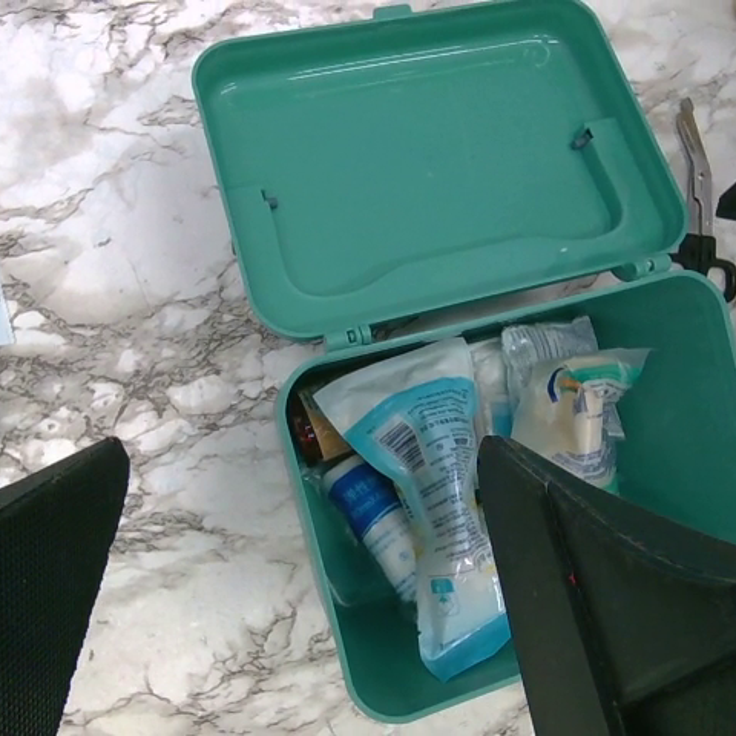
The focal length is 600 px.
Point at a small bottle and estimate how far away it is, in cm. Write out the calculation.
Location: (365, 497)
Edges: (362, 542), (404, 512)
Size in the image = sqrt((404 - 362)**2 + (542 - 512)**2) = 52 px
Actual size ~ 2.9 cm
Depth = focal length * actual size / size in the image = 600 * 2.9 / 52 = 33.5 cm
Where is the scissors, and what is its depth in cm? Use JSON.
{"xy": [696, 253], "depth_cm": 41.6}
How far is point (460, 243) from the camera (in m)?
0.299
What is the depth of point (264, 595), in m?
0.363
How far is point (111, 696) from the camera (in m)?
0.347
